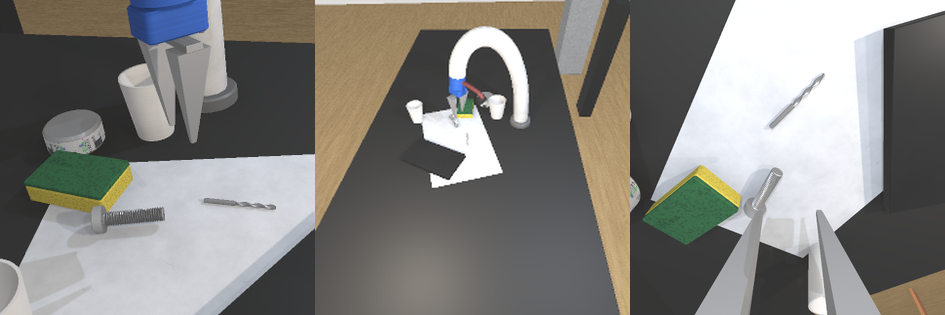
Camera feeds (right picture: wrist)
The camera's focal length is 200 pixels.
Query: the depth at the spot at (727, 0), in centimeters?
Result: 18 cm
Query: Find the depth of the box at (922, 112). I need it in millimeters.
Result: 211 mm
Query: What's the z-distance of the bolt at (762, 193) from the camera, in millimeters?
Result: 261 mm
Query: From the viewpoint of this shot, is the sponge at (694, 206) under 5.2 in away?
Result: no
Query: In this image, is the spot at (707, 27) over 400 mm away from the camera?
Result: no
